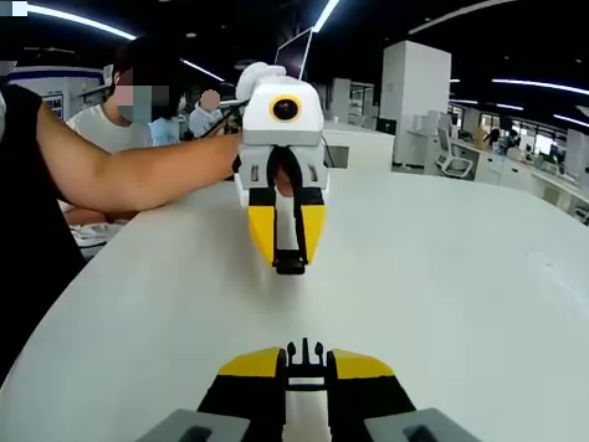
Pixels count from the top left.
- The surface at (182,337) or the surface at (328,242), which one's closer?
- The surface at (182,337).
- Who is nearer to the camera, the surface at (256,121) or the surface at (433,158)?
- The surface at (256,121).
- is the surface at (323,304) closer than 0.12 m to the camera
Write 1 for yes and 0 for no.
- 0
- Which one is deeper in the image, the surface at (93,287) or the surface at (424,257)?
- The surface at (424,257).
